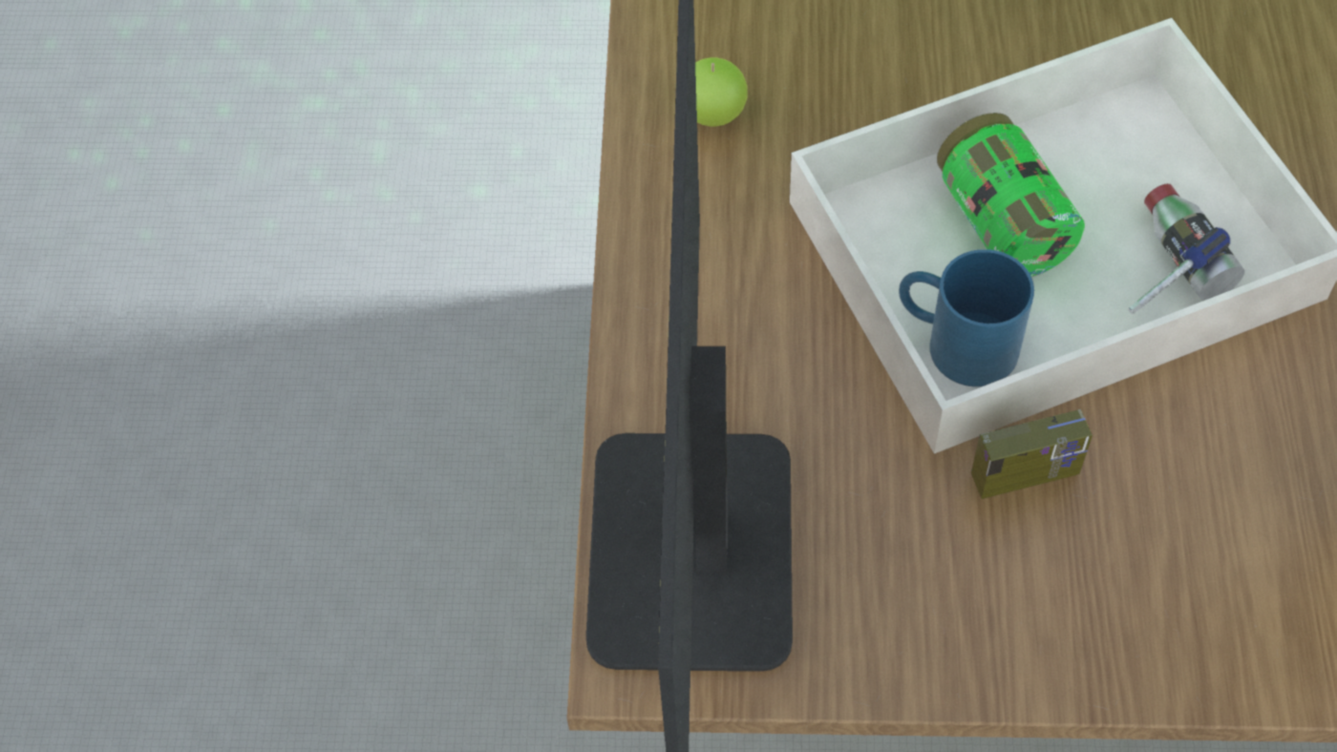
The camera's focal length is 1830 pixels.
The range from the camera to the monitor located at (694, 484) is 1.39 meters.
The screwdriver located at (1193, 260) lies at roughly 1.62 meters from the camera.
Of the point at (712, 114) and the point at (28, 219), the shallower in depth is the point at (712, 114).
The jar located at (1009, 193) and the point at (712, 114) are 0.30 meters apart.
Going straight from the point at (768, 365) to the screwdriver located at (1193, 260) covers 0.39 meters.
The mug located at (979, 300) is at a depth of 1.64 meters.
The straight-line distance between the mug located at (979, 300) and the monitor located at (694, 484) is 0.39 meters.
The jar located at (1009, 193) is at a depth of 1.63 meters.
